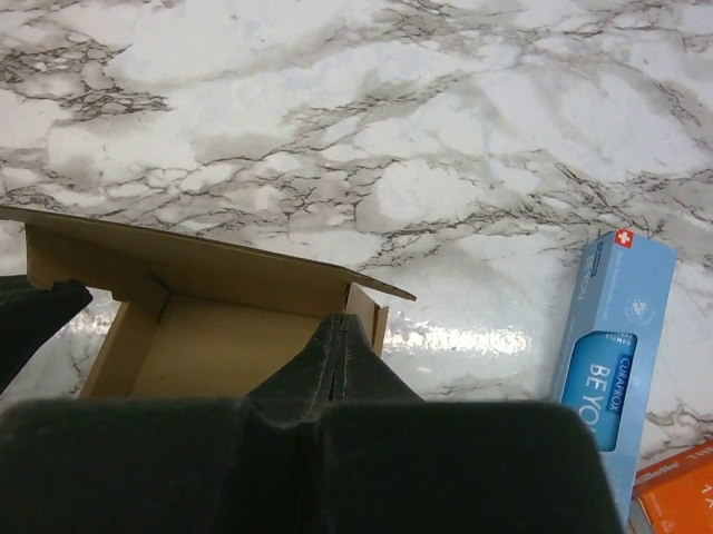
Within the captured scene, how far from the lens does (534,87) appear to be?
30.1 centimetres

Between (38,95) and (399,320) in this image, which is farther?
(38,95)

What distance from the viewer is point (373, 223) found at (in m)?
0.271

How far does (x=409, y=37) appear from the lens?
1.003 feet

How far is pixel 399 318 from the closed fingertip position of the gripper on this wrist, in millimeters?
112

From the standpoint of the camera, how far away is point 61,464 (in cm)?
3.1

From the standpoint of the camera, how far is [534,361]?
0.255m

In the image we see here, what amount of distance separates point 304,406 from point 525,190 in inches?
9.74

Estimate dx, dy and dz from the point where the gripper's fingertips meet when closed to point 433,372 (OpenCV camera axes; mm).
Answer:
(49, 39, 102)

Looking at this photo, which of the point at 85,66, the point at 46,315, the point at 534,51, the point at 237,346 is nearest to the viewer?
the point at 46,315

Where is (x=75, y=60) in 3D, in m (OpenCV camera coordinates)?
(-0.189, -0.139, 0.287)

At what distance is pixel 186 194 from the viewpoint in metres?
0.269

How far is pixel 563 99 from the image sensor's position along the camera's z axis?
300 millimetres

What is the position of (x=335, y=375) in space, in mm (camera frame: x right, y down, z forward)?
(-5, 23, 94)

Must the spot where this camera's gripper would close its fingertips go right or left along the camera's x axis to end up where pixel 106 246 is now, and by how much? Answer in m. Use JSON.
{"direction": "left", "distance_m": 0.101}

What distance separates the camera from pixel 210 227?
0.265 m

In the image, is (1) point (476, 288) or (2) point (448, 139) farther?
(2) point (448, 139)

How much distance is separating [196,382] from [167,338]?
0.094 feet

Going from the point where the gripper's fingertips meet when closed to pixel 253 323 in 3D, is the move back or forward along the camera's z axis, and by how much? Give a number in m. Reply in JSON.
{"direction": "forward", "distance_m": 0.092}

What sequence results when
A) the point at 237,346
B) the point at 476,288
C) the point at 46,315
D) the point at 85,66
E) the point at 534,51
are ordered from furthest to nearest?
1. the point at 534,51
2. the point at 85,66
3. the point at 476,288
4. the point at 237,346
5. the point at 46,315

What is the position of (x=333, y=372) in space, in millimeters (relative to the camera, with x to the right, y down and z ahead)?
(-6, 22, 95)

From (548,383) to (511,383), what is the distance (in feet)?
0.072

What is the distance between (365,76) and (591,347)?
220 mm

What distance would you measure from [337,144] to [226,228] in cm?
8.8

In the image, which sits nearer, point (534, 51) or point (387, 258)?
point (387, 258)

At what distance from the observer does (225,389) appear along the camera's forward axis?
23.4 cm

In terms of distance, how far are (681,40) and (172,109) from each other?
14.38 inches
